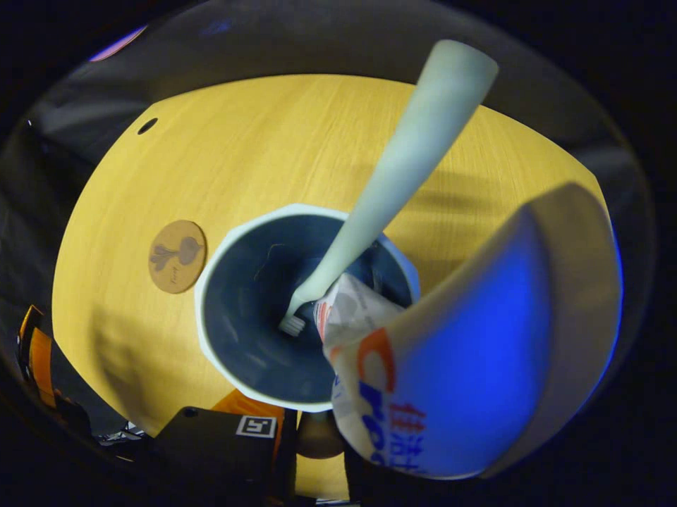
Q1. Please report the distance between the lens and point (x=232, y=101). Round it. Spell it out.
A1. ten inches

Q2. depth from camera for point (x=297, y=386)
Round it. Spell it out.
A2. three inches

Q3. Is it the case that point (x=309, y=214) lies farther from the camera than point (x=476, y=158)?
A3. nope

Q4. What's the distance to point (x=476, y=246) from the camera position? Round it. Spell it out.
A4. seven inches

